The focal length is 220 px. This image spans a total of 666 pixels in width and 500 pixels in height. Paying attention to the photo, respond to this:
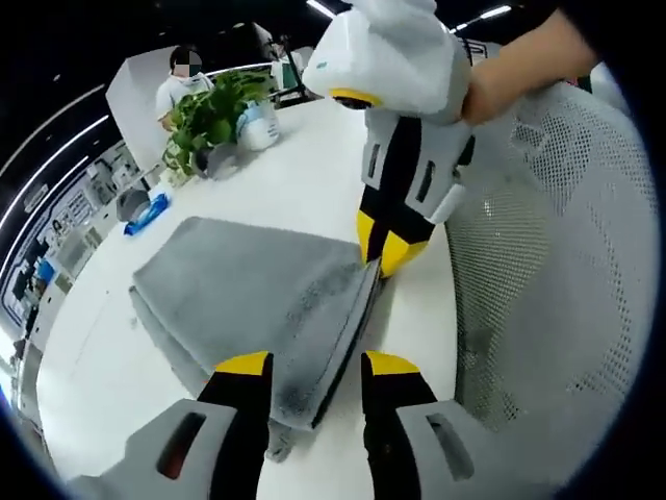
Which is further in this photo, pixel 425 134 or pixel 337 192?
pixel 337 192

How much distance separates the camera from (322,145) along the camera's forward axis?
1.583 ft

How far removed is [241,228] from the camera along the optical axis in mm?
272

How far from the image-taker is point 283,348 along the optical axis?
0.150 metres

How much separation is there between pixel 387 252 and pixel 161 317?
24.4cm

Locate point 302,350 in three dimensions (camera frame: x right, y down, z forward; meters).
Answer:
(-0.017, 0.069, 0.146)

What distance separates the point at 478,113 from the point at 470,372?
0.163 meters

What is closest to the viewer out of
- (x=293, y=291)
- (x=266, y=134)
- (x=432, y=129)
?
(x=432, y=129)

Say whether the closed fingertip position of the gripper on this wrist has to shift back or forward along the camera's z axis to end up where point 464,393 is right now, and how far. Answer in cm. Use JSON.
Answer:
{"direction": "back", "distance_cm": 2.0}

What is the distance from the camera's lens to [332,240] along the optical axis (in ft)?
0.732

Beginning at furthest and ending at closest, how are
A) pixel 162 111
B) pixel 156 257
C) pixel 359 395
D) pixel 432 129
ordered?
pixel 162 111 → pixel 156 257 → pixel 359 395 → pixel 432 129

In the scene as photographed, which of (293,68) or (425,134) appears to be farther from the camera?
(293,68)

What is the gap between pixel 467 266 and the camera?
0.166m

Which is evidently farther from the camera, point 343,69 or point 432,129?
point 432,129

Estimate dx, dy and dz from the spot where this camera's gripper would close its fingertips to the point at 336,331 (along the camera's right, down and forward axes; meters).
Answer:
(0.010, 0.006, 0.028)

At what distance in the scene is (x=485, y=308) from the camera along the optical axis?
0.133m

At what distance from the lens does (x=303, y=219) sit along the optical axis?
27.8cm

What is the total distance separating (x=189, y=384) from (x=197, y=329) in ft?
0.181

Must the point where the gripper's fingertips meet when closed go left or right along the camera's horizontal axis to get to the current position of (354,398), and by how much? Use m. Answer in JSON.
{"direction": "right", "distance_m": 0.021}

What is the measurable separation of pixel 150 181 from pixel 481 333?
374.1 centimetres

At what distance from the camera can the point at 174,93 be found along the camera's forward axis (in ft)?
6.186

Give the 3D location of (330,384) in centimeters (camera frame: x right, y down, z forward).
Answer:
(0.3, 8.4, 12.5)

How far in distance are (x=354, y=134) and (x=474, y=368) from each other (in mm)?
541

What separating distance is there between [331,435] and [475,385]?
101 mm

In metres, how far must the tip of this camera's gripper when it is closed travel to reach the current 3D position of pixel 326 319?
0.038

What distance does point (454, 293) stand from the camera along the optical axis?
16.1 cm

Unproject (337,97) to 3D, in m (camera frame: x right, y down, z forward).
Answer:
(0.005, -0.071, 0.083)
